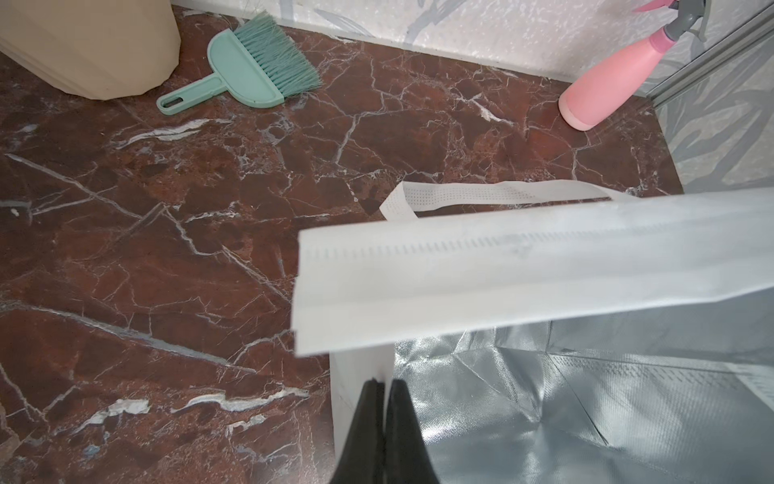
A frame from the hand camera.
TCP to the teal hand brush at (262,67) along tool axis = 36.7 centimeters.
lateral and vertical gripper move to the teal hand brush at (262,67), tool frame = Left by 16.8 centimeters, then up by 11.8 centimeters.
